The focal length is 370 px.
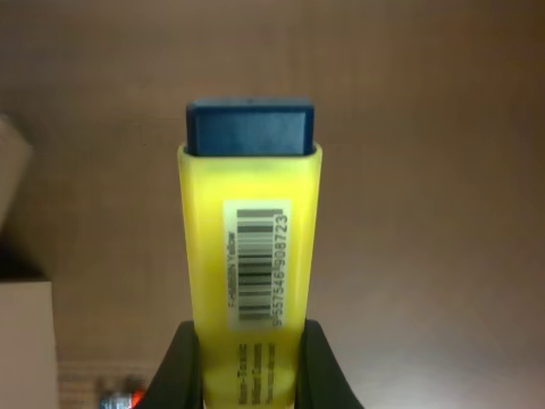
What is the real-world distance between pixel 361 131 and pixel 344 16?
0.13 metres

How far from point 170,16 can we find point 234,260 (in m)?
0.41

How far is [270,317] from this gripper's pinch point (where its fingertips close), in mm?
24

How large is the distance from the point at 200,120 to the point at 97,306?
0.34 m

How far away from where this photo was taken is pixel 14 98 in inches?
14.51

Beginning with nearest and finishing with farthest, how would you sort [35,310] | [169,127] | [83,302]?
[35,310] < [83,302] < [169,127]

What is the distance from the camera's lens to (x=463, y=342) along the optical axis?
13.86 inches

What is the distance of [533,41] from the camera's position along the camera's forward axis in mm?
415

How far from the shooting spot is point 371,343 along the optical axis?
34.7 cm

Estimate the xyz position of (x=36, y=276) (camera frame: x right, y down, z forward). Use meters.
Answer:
(-0.226, 0.069, 0.338)

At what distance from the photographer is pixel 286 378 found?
0.08 m

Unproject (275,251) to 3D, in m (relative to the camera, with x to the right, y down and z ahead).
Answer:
(0.000, 0.009, 0.069)

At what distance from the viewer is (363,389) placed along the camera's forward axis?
13.37 inches

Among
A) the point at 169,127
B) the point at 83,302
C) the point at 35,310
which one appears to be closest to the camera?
the point at 35,310

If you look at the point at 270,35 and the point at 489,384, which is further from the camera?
the point at 270,35

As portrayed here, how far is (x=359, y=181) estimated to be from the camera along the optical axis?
374 millimetres

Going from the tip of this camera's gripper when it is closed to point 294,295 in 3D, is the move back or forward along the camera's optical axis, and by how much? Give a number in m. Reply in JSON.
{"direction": "back", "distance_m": 0.021}

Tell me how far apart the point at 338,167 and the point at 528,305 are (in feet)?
0.73

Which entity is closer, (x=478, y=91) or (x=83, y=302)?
(x=83, y=302)

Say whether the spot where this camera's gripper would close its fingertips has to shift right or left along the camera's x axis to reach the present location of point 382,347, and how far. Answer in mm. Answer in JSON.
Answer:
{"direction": "right", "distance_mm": 107}

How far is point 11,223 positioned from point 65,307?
100 millimetres

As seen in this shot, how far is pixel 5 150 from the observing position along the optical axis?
356mm

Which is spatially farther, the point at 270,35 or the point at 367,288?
the point at 270,35

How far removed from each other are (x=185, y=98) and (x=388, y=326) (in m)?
0.30

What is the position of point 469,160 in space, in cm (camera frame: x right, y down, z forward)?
(20.0, -4.5, 38.5)

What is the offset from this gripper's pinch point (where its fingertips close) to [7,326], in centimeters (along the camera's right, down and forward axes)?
(-19.9, 6.0, 17.6)

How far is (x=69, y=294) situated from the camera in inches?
13.29
